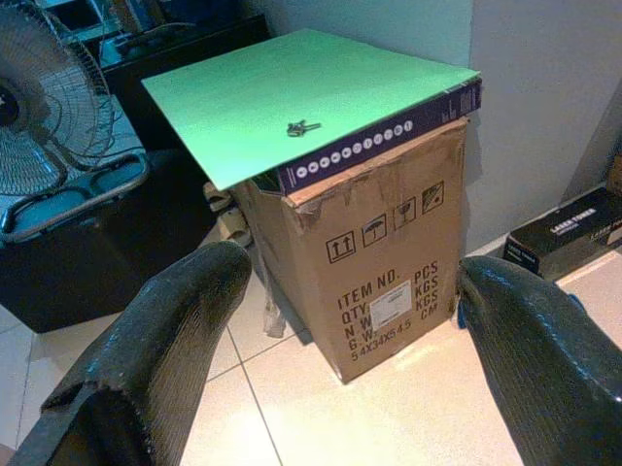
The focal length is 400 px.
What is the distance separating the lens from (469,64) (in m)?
0.608

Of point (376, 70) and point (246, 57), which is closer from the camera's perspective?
point (376, 70)

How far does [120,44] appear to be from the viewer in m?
1.233

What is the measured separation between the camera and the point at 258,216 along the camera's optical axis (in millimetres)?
793

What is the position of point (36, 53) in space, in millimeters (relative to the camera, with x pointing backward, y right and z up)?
(-858, -604, 397)

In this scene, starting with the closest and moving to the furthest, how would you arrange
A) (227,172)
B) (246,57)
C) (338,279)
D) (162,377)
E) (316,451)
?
1. (162,377)
2. (227,172)
3. (338,279)
4. (316,451)
5. (246,57)

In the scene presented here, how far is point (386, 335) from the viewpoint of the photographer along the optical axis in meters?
0.794

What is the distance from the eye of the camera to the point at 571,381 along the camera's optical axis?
0.062 metres

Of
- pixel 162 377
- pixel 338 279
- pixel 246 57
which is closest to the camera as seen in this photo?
pixel 162 377

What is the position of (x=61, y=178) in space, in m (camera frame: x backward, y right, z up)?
(-1.071, -0.685, 0.156)

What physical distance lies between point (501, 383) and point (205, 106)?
705 millimetres

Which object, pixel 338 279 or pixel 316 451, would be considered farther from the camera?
pixel 316 451

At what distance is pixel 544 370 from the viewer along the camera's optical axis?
0.067m

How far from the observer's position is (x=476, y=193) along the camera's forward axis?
0.791 meters

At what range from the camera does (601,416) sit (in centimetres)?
6.4

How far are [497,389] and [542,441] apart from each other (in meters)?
0.016

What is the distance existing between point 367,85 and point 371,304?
0.372m

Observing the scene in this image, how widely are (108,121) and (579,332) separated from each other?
1.118m

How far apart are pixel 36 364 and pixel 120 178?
538 millimetres

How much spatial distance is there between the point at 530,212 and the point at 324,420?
25.90 inches

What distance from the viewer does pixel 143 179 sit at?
1032 millimetres

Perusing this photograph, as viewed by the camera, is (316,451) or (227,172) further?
(316,451)

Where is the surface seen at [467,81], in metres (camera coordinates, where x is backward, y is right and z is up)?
(-0.581, 0.229, 0.229)
